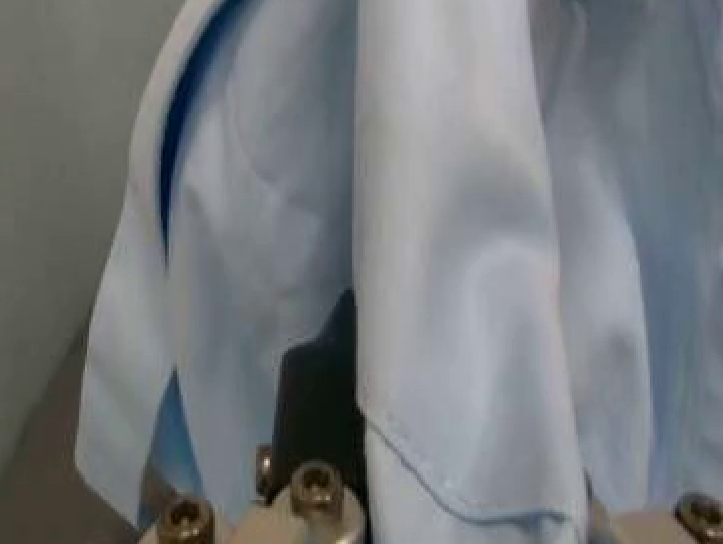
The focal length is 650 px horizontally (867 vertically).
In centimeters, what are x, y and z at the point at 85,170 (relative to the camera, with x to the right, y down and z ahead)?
(-29.6, -8.1, 69.4)

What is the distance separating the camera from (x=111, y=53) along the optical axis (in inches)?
26.78

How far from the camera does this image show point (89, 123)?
2.273ft

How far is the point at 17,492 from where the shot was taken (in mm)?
568

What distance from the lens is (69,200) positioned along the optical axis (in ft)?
2.207

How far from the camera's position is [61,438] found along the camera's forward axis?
59.4 centimetres

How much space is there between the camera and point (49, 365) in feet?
2.130

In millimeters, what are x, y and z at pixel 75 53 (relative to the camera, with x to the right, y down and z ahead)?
(-291, -166, 663)

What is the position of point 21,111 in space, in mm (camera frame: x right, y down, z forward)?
(-320, -112, 606)

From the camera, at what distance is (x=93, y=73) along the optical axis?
687mm

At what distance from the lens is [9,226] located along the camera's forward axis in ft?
1.957

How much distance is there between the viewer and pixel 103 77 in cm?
69.4
